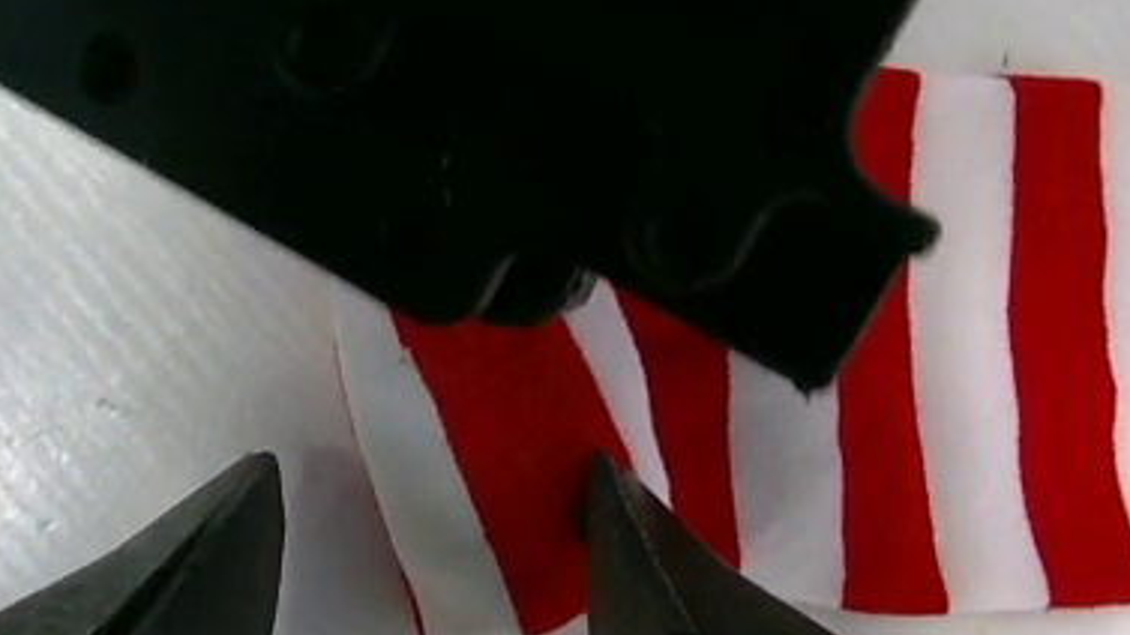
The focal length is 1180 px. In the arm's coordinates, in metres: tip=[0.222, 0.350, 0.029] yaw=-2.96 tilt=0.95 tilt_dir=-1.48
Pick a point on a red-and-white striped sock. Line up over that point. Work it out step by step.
Red-and-white striped sock: at (1128, 396)
Spot straight below the gripper: (423, 486)
Error right in the image ≈ 0.111 m
Error up in the image ≈ 0.013 m
Image right, in the arm's axes = (cos(yaw), sin(yaw)) = (cos(-2.96), sin(-2.96)) = (-0.984, -0.181)
Image up, in the arm's axes = (-sin(yaw), cos(yaw)) = (0.181, -0.984)
Move = error right × image right + error up × image up = 0.111 × (-0.984, -0.181) + 0.013 × (0.181, -0.984) = (-0.107, -0.033) m
Goal = tip + move = (0.222, 0.350) + (-0.107, -0.033) = (0.115, 0.317) m
Length of the move = √((-0.107)² + (-0.033)²) = 0.112 m
Lined up to begin with (within 0.02 m)? 0.112 ≥ 0.02, so no
